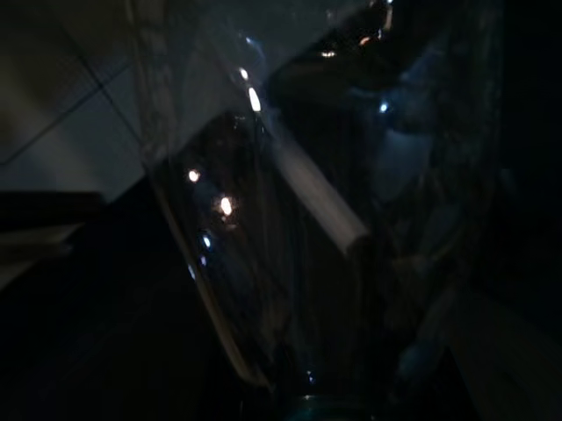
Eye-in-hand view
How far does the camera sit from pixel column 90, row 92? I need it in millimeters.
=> 738 millimeters
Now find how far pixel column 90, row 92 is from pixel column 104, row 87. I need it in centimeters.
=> 3.4 centimeters
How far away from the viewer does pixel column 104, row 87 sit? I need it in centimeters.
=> 73.6 centimeters
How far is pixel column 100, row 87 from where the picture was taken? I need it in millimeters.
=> 738 millimeters
